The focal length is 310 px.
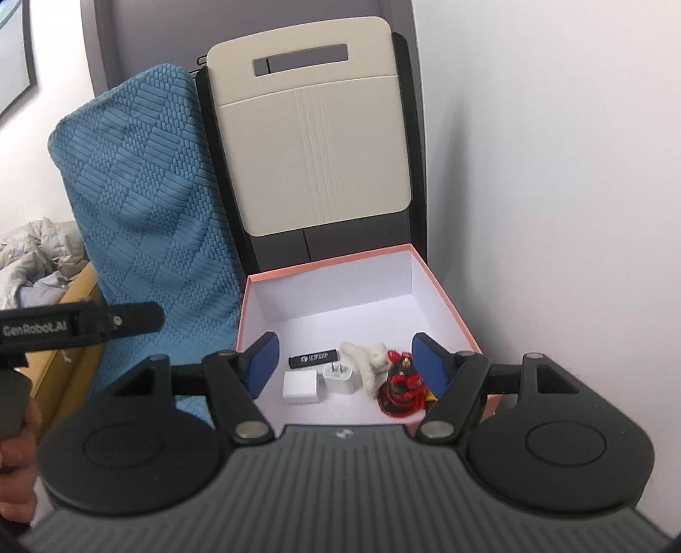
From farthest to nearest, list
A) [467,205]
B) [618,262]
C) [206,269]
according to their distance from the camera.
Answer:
1. [467,205]
2. [206,269]
3. [618,262]

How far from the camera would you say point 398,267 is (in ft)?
1.898

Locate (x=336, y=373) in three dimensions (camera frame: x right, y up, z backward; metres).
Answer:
(-0.016, -0.159, -0.432)

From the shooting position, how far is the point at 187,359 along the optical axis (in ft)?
1.768

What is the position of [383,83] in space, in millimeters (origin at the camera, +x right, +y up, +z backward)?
(55, 280, -429)

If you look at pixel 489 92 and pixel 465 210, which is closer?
pixel 489 92

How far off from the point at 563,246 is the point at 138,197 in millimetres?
680

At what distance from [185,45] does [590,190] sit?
0.979 meters

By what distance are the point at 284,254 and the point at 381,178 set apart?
2.055ft

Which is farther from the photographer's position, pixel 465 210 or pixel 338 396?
pixel 465 210

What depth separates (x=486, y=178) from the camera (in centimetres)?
51.7

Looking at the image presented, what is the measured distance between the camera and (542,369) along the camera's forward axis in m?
0.076

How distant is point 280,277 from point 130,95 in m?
0.433

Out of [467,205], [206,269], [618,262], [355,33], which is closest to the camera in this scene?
[618,262]

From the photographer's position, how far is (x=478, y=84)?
44.4cm

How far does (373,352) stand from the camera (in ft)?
1.530

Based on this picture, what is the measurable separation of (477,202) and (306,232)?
59.8 centimetres

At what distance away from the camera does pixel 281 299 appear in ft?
1.872

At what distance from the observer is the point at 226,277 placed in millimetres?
562

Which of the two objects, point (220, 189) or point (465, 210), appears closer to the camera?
point (220, 189)

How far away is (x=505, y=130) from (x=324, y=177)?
304mm

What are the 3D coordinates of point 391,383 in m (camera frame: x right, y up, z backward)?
(0.056, -0.156, -0.381)

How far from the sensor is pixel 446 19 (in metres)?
0.460
